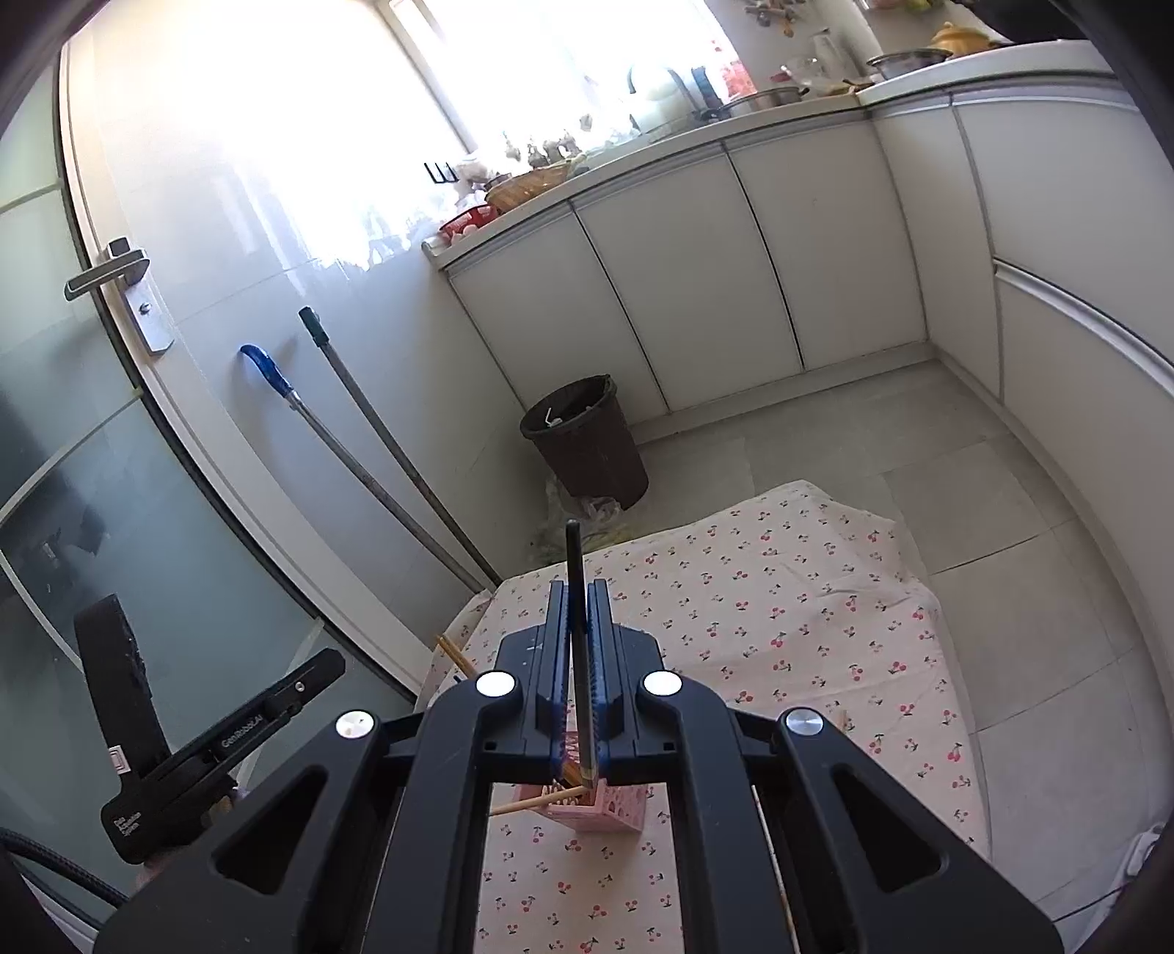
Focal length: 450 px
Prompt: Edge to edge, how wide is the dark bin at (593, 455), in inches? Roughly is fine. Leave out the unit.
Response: 9

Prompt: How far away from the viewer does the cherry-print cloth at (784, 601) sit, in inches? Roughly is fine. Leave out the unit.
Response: 17

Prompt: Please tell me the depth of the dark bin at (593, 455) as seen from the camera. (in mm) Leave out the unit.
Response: 1065

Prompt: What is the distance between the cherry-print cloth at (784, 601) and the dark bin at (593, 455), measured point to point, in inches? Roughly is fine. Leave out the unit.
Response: 27

